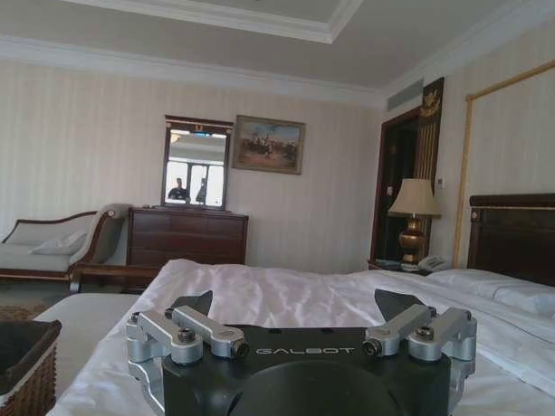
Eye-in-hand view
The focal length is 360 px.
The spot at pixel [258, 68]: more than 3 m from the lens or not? Yes
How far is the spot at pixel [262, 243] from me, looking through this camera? 4.07 m
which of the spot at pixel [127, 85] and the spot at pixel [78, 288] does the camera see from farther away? The spot at pixel [127, 85]
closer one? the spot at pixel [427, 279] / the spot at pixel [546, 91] The spot at pixel [427, 279]
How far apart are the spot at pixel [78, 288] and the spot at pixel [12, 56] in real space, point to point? 2.98 m
